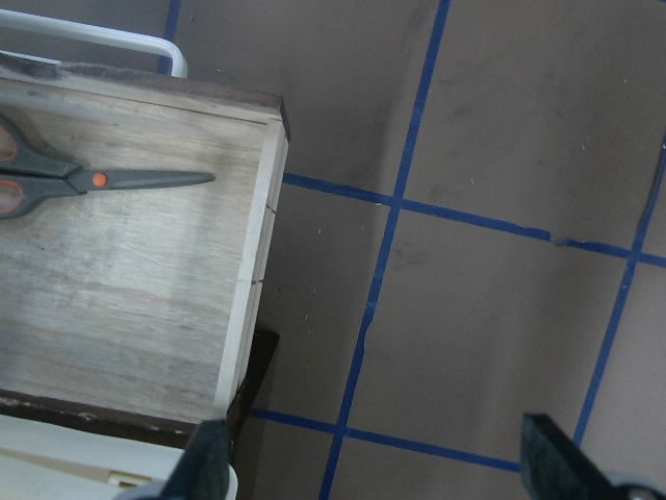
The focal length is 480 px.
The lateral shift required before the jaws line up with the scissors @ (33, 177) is 232 millimetres left.
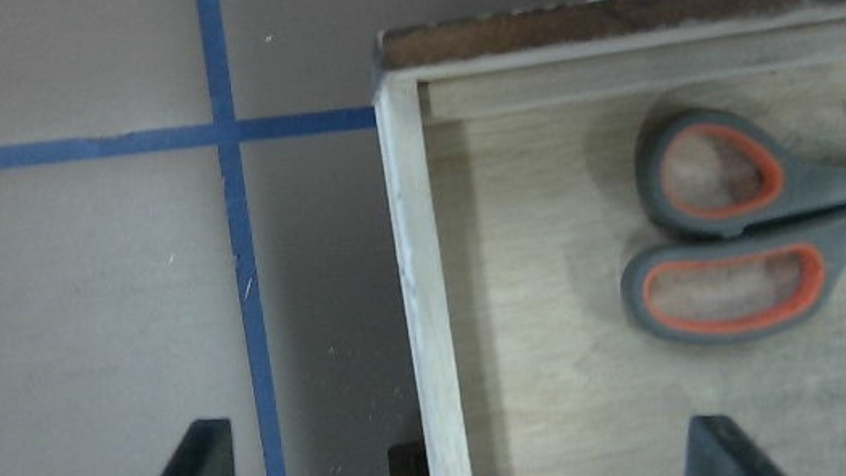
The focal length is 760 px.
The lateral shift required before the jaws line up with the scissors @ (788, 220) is 115 millimetres right.
